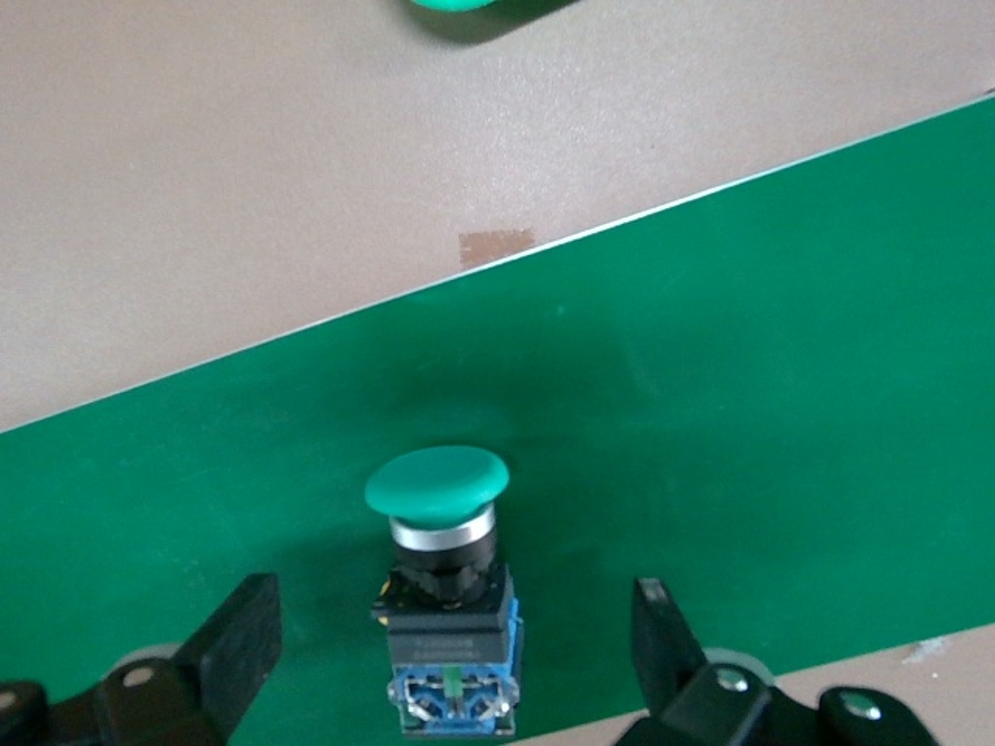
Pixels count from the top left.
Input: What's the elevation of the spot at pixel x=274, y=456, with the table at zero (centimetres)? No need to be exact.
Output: Its height is 7 cm.
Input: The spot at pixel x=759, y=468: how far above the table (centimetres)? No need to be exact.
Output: Its height is 7 cm.
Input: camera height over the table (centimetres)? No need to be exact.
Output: It's 24 cm up.
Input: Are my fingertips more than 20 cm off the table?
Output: No.
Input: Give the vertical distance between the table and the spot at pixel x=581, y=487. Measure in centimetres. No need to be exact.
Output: Its height is 7 cm.
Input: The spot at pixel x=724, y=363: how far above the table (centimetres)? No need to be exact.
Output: Its height is 7 cm.
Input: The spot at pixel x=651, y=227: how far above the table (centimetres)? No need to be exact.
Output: It's 7 cm up.
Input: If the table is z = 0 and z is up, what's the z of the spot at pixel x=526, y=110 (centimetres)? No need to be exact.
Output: It's 0 cm up.
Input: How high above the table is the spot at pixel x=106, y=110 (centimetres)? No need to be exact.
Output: Its height is 0 cm.
